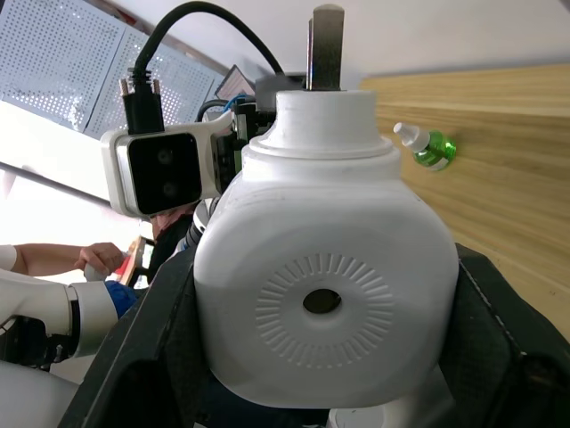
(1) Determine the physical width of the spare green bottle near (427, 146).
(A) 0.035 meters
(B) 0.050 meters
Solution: A
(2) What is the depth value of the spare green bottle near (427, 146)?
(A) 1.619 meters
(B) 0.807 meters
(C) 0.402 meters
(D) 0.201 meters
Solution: C
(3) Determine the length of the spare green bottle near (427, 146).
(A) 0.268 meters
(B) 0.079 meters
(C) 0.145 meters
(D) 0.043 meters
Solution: B
